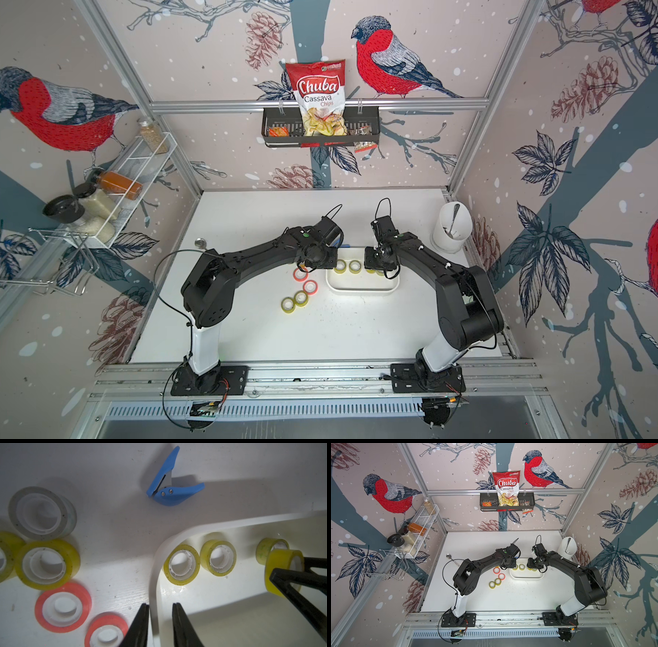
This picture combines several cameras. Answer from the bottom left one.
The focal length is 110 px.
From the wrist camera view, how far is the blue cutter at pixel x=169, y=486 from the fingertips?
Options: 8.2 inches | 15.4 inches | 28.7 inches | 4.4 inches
4.4 inches
